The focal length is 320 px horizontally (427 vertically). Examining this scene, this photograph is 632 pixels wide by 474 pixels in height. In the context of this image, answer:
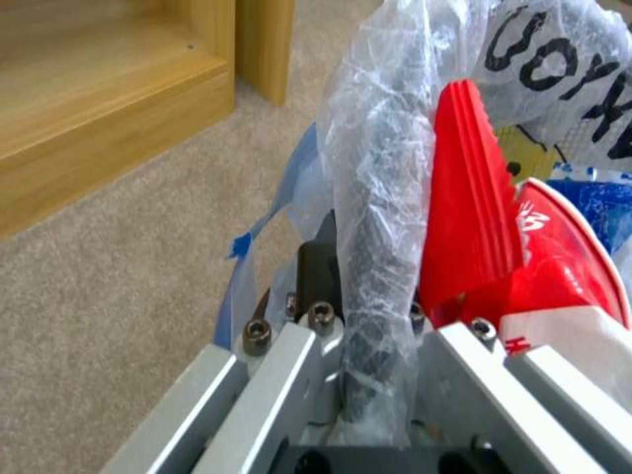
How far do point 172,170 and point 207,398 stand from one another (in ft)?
1.841

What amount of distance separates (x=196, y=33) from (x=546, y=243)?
0.674 metres

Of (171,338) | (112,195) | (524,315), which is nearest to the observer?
(524,315)

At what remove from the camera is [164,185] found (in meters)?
0.550

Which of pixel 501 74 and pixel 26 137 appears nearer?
pixel 501 74

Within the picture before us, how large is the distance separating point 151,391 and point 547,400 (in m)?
0.410

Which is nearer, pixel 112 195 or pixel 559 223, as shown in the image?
pixel 559 223

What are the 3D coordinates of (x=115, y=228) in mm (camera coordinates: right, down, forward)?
(-310, -9, 488)

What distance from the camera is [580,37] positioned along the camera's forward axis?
0.164 m

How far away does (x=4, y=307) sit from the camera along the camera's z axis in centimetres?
39.9

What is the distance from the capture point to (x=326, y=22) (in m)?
1.025

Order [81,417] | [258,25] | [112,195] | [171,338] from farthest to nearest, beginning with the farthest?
[258,25] → [112,195] → [171,338] → [81,417]

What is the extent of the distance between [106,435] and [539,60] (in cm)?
45.6

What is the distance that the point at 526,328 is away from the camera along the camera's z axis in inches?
5.02

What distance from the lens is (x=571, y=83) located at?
0.571 feet

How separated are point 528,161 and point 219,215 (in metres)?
0.450

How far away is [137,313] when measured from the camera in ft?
1.398

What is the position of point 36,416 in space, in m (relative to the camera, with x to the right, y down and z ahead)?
(-0.307, 0.147, 0.346)

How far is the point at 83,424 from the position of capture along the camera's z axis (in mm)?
350

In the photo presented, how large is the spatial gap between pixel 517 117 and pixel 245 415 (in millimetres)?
194

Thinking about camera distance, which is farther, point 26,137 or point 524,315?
point 26,137

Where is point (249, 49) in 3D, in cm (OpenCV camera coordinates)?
(-15.3, -30.5, 70.5)

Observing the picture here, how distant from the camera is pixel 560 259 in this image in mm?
134
